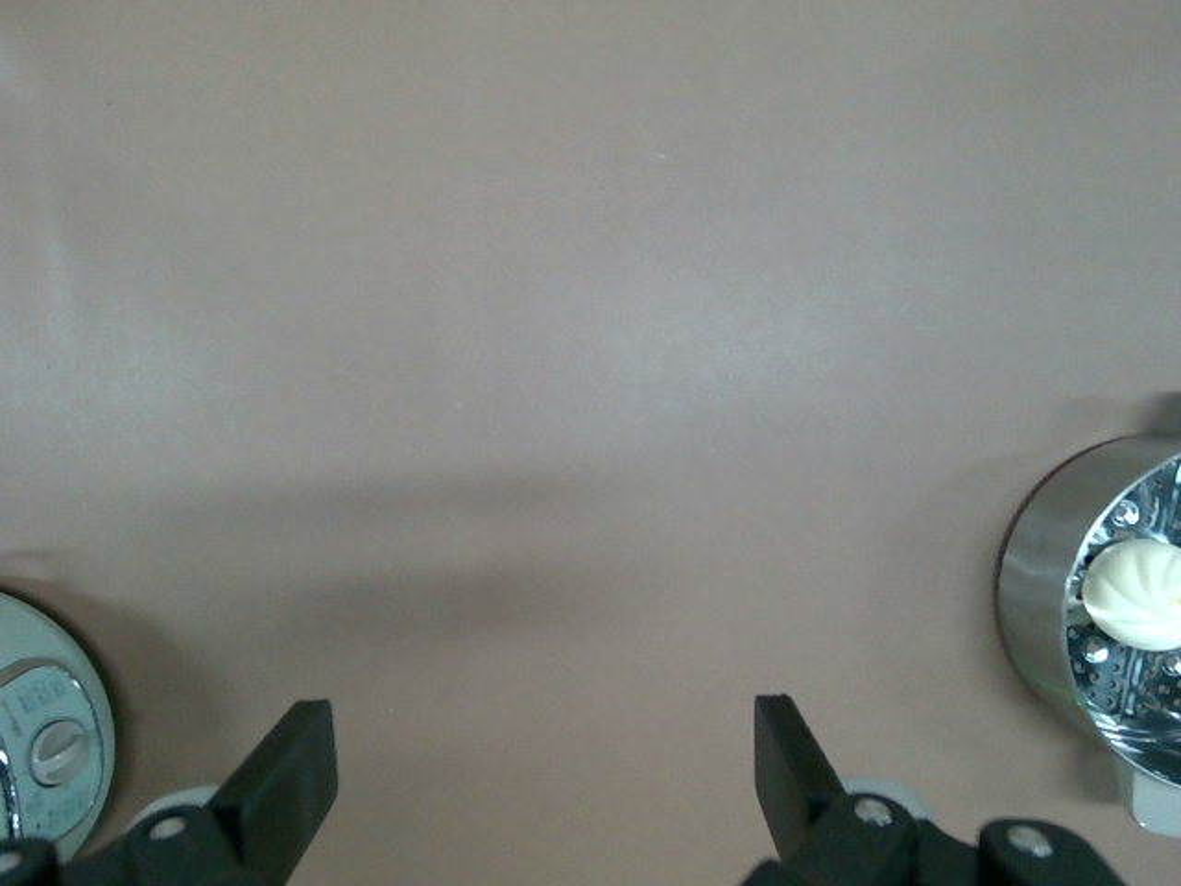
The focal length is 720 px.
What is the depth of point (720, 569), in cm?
53.7
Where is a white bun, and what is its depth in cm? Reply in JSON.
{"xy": [1130, 587], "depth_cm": 51.3}
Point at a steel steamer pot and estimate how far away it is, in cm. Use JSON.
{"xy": [1039, 593], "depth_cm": 49.7}
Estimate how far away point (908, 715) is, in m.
0.55
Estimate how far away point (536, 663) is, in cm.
54.4
